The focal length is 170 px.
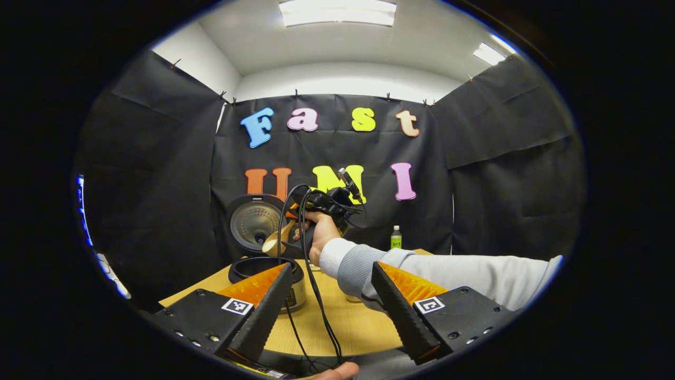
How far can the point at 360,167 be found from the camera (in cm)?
116.8

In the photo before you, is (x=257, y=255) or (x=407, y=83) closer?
(x=257, y=255)

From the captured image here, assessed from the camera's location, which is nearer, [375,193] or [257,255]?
[257,255]

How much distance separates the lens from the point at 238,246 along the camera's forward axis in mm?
479

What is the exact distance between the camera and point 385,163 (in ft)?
3.83

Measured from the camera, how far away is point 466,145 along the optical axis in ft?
3.04

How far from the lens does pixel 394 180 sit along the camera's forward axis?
1138mm

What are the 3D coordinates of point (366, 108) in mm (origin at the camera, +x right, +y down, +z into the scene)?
(228, -778, 1213)

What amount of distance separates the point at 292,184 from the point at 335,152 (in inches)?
15.54

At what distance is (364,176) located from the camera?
1.16 metres

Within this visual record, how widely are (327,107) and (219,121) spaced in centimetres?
90.0

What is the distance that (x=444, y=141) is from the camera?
1161mm

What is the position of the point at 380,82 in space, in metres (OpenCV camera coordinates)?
(0.499, -1.480, 1.547)

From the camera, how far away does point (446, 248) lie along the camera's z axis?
43.66 inches

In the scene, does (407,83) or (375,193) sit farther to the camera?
(407,83)

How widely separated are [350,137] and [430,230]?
1008mm

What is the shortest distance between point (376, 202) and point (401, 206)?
18.6 cm
